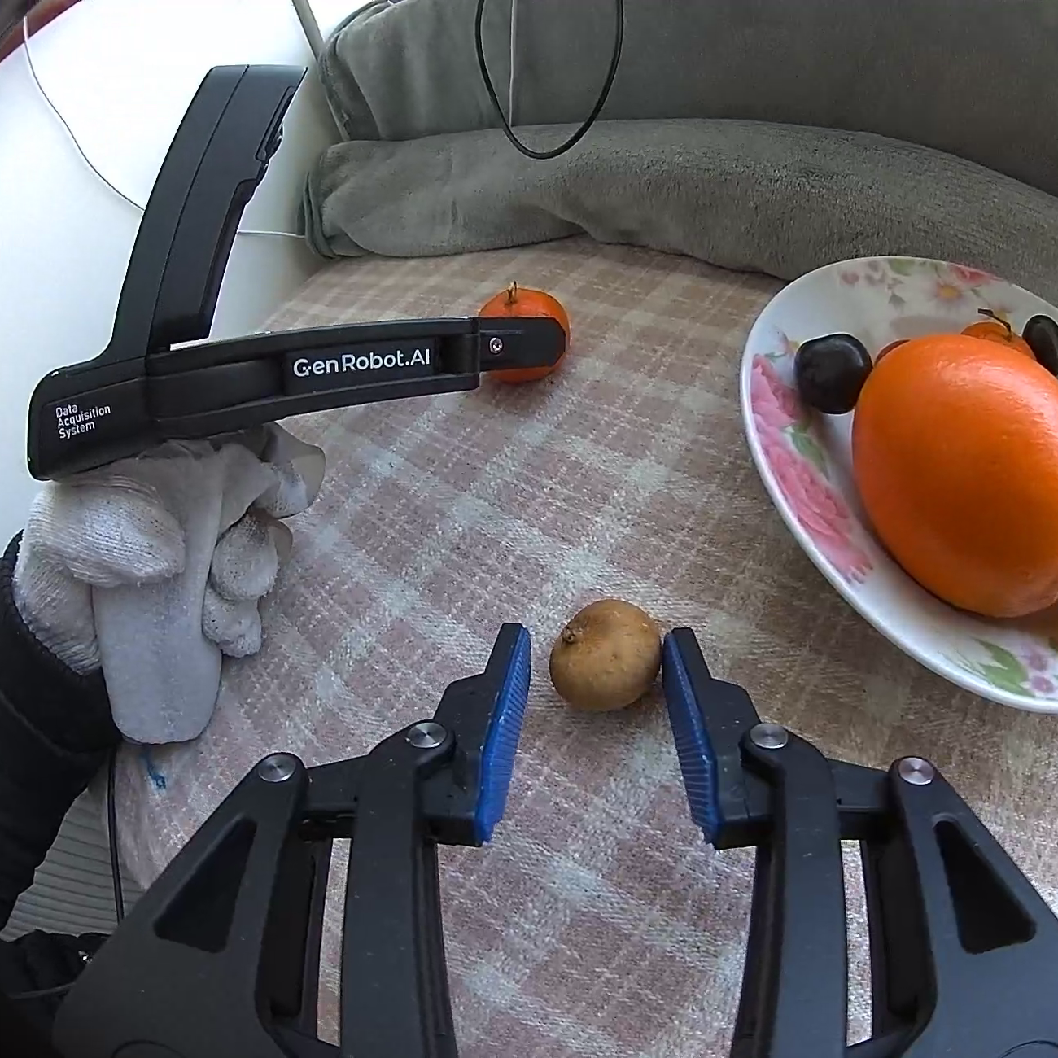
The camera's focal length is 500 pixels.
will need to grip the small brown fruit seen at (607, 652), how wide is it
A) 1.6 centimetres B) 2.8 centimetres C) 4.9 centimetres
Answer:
B) 2.8 centimetres
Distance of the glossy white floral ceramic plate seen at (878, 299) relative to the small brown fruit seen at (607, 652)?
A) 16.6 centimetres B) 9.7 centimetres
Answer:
A) 16.6 centimetres
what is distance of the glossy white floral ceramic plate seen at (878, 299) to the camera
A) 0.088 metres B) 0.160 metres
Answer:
B) 0.160 metres
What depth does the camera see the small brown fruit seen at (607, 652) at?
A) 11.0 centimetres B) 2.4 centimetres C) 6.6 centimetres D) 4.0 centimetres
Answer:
A) 11.0 centimetres
